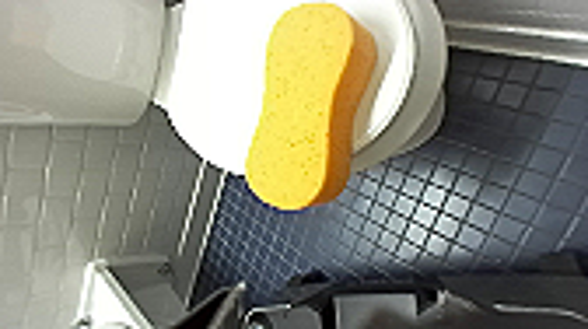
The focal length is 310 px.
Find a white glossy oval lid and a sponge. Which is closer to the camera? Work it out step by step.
White glossy oval lid: at (211, 99), depth ≈ 54.3 cm
Sponge: at (320, 47), depth ≈ 32.2 cm
Compare the depths: 32.2 < 54.3
Closer to the camera: sponge
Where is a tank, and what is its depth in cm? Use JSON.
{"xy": [82, 43], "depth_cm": 57.4}
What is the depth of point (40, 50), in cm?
53.2
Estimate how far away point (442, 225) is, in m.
0.716
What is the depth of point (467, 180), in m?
0.687
